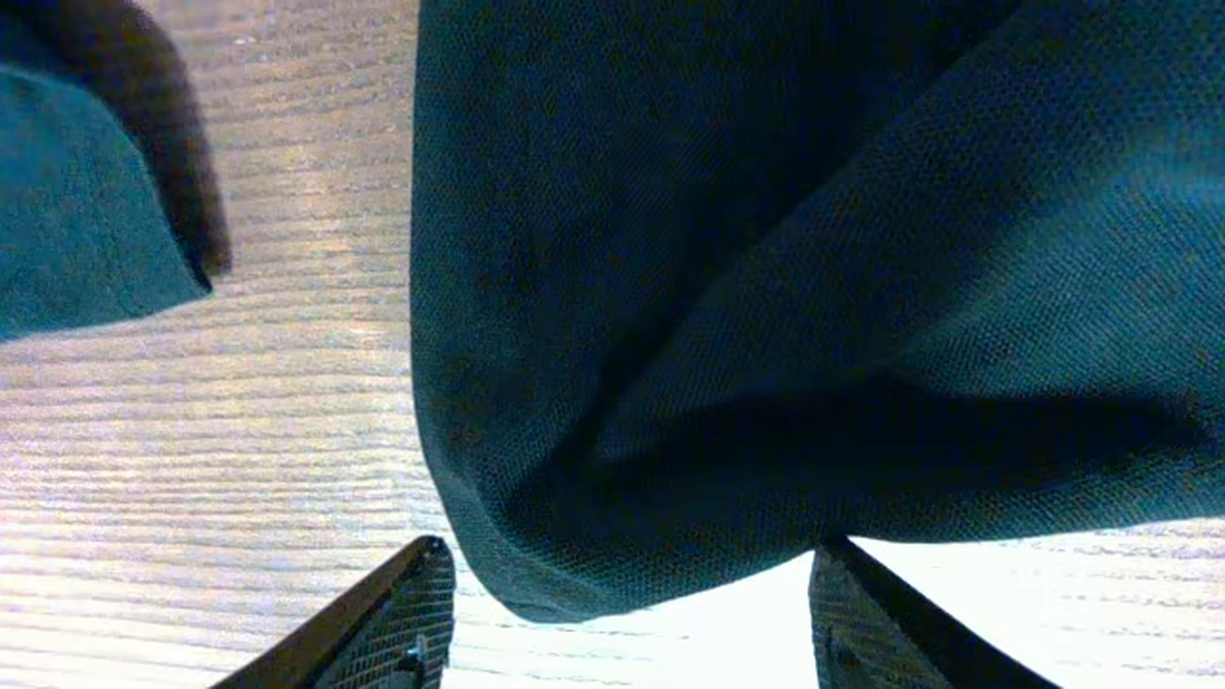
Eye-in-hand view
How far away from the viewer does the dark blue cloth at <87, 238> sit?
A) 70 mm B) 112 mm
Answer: B
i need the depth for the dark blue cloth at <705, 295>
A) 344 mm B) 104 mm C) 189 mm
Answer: B
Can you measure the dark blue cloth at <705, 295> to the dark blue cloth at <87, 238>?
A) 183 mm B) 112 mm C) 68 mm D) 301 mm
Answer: B
